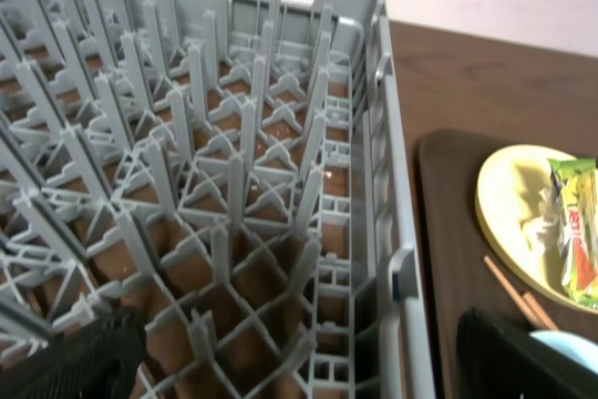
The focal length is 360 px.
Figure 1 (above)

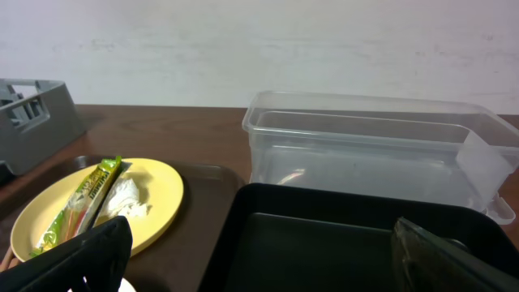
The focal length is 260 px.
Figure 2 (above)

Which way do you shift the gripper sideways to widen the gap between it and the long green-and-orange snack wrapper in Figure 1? left
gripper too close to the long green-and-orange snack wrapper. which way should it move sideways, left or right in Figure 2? right
